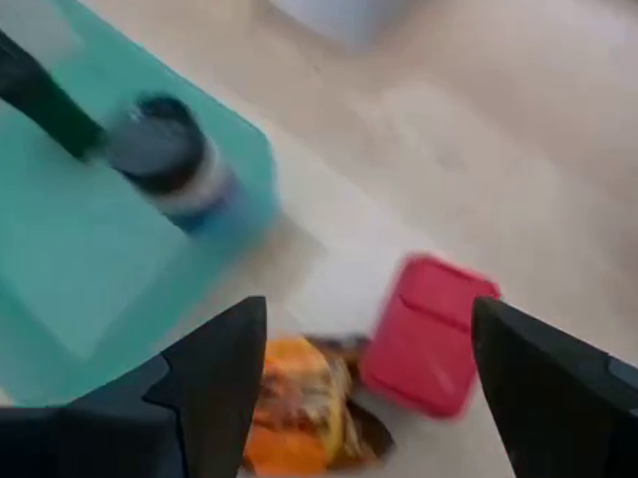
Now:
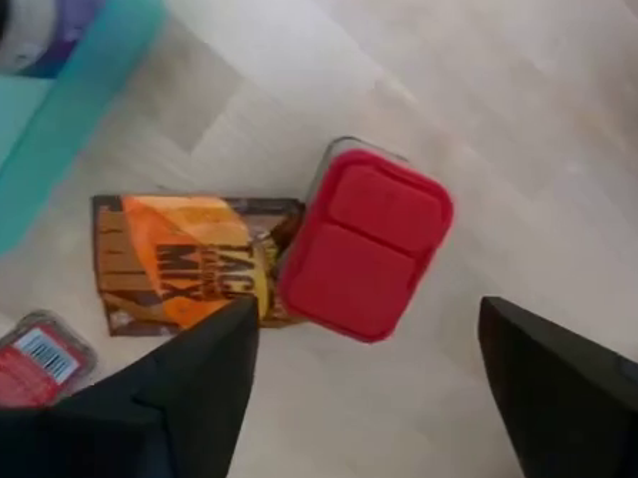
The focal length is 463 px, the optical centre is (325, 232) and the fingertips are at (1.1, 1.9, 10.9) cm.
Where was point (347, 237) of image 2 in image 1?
[418, 316]
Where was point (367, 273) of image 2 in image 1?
[437, 346]
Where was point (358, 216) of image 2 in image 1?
[425, 299]
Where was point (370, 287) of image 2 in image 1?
[440, 360]
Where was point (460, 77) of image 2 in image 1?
[496, 246]
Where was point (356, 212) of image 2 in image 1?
[423, 296]
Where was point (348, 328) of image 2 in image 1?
[423, 400]
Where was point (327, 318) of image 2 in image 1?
[404, 390]
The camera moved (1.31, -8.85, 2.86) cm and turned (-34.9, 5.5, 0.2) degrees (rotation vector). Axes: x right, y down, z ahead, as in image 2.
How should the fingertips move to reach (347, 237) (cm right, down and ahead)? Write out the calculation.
In image 1: (418, 316)
Lens distortion: small
Corrected for the turn = (418, 316) rotated by (34.9, -5.5, -0.2) degrees = (377, 20)
Shift in y = 20 − 237 = -217 px
Pixels from centre = 20 − 232 = -212 px
Depth = (focal length × move down − pixels from centre × move ahead) ÷ shift = (463 × (-8.85) − (-212) × 2.86) ÷ (-217) = (-4097.55 − (-606.32)) ÷ (-217) = -3491.23 ÷ (-217) = 16.1 cm
Right of the camera = (x − centre x) × depth ÷ focal length = (347 − 325) × 16.1 ÷ 463 = 0.8 cm
Down from the camera = (y − centre y) × depth ÷ focal length = (237 − 232) × 16.1 ÷ 463 = 0.2 cm
Offset = (right, down, depth) − fingertips = (0.8, 0.2, 16.1) − (1.1, 1.9, 10.9) = (-0.3, -1.7, 5.2) cm
Between the fingers? no
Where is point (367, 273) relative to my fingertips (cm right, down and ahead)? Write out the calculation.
In image 1: (437, 346)
Lens distortion: small
Corrected for the turn = (437, 346) rotated by (34.9, -5.5, -0.2) degrees = (393, 54)
Shift in y = 54 − 273 = -219 px
Pixels from centre = 54 − 232 = -178 px
Depth = (focal length × move down − pixels from centre × move ahead) ÷ shift = (463 × (-8.85) − (-178) × 2.86) ÷ (-219) = (-4097.55 − (-509.08)) ÷ (-219) = -3588.47 ÷ (-219) = 16.4 cm
Right of the camera = (x − centre x) × depth ÷ focal length = (367 − 325) × 16.4 ÷ 463 = 1.5 cm
Down from the camera = (y − centre y) × depth ÷ focal length = (273 − 232) × 16.4 ÷ 463 = 1.5 cm
Offset = (right, down, depth) − fingertips = (1.5, 1.5, 16.4) − (1.1, 1.9, 10.9) = (0.4, -0.4, 5.5) cm
Between the fingers? no
